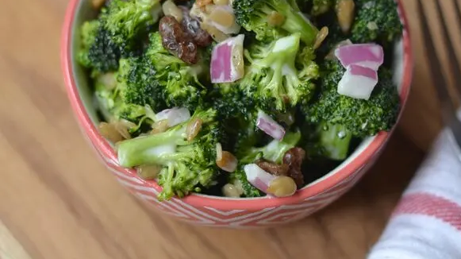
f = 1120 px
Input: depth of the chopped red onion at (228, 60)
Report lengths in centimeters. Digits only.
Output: 34.6
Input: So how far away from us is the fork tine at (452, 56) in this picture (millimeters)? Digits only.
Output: 396
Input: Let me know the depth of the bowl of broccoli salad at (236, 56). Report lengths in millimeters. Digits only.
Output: 346
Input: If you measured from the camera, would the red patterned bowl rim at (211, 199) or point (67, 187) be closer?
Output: red patterned bowl rim at (211, 199)
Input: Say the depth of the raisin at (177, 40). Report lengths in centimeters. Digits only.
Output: 34.5
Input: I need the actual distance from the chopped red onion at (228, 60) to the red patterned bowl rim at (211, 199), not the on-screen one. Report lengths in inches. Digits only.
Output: 1.7
